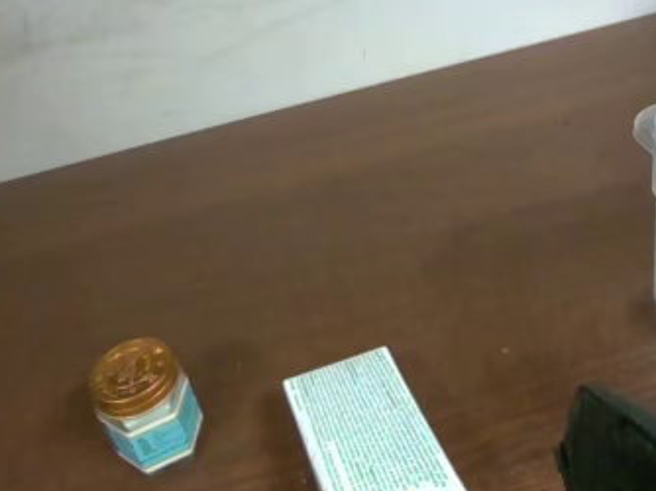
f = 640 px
For a person standing where the camera is and facing the same way, which hand, left or right, is nearer to the jar? left
To move the gold lid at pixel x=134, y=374 farther from the middle of the picture, which way would it have to go, right or left? left
